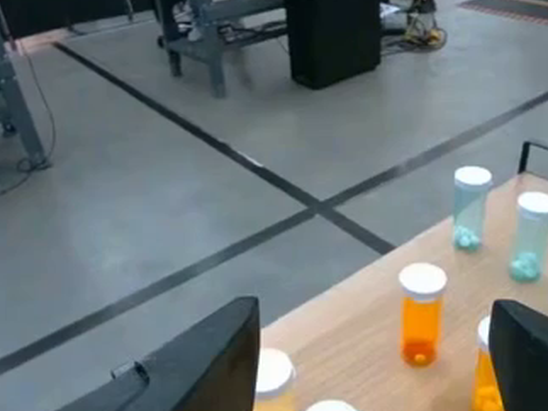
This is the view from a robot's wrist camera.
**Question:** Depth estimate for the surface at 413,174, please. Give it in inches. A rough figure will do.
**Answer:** 97

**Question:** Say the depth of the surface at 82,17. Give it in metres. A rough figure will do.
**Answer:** 4.59

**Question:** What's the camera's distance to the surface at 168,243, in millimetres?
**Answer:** 2202

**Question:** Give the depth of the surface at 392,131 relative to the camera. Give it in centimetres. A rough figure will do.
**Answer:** 283

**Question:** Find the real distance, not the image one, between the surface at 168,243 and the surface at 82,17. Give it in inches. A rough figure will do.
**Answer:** 121

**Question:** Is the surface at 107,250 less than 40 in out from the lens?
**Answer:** no

